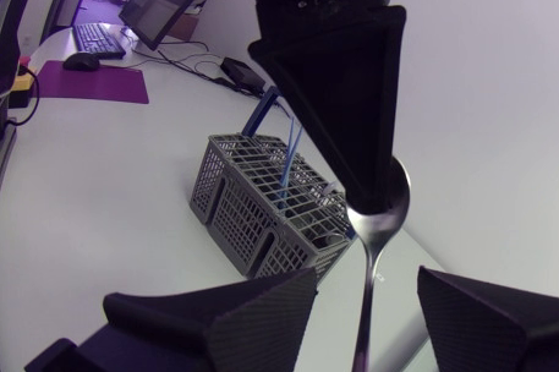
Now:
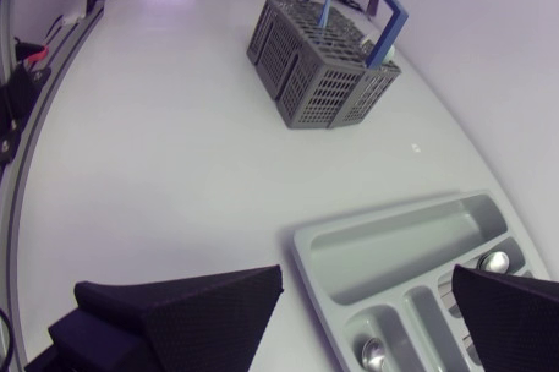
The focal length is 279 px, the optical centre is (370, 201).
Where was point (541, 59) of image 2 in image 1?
[475, 149]
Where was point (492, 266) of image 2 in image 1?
hidden
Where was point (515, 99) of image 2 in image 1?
[454, 193]
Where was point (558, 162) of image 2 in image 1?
[503, 243]
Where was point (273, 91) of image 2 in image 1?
[241, 265]
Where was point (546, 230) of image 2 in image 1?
hidden
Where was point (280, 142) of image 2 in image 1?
hidden
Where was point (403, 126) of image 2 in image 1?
[361, 256]
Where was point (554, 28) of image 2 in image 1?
[486, 115]
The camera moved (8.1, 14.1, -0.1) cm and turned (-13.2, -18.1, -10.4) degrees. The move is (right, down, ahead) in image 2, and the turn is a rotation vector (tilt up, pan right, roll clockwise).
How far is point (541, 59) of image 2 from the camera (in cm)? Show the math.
Same point in image 1: (475, 149)
Lens distortion: too large to triangulate
Estimated depth ≈ 52.0 cm
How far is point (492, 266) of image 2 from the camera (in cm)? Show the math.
Same point in image 1: hidden, so can't triangulate
Estimated depth ≈ 40.6 cm
